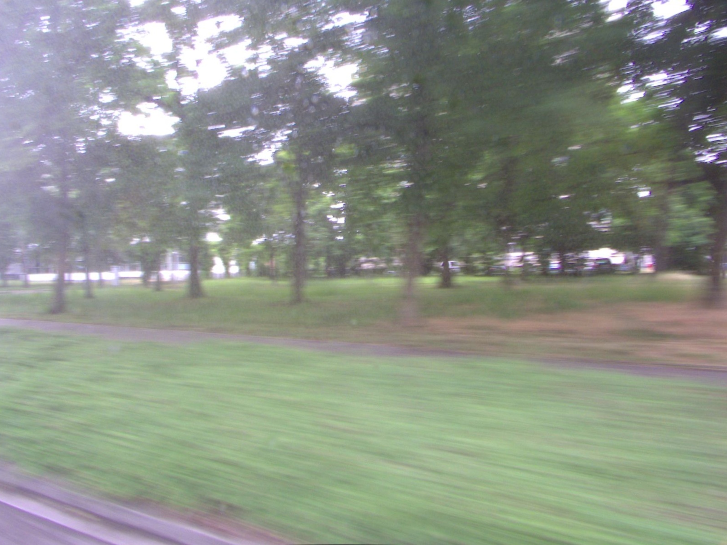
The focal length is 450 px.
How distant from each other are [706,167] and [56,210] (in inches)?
708

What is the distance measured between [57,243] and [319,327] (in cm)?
1414

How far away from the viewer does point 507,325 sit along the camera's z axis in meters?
8.93

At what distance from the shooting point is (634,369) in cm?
599

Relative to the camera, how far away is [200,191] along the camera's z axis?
24.2ft

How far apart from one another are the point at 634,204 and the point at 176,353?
28276 millimetres

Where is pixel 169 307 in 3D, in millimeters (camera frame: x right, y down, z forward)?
(-6495, 1131, 14558)

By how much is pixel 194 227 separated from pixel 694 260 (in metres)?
35.5

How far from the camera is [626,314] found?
9.69 meters

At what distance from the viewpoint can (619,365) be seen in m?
6.23

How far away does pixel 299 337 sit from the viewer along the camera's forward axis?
8.68 metres

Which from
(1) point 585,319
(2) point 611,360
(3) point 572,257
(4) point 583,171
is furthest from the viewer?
(3) point 572,257

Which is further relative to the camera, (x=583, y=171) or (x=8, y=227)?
(x=8, y=227)

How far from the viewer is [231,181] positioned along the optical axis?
344 inches

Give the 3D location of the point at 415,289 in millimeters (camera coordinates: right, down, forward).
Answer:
(1079, 351, 9415)

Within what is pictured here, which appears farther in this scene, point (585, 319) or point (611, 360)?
point (585, 319)

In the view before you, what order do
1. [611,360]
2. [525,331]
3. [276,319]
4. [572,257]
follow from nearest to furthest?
1. [611,360]
2. [525,331]
3. [276,319]
4. [572,257]

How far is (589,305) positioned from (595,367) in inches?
221

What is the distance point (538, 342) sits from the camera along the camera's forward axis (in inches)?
299

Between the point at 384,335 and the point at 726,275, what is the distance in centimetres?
709

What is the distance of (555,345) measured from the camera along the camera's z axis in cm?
732

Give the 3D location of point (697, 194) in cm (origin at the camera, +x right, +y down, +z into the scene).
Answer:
(1496, -337, 2098)
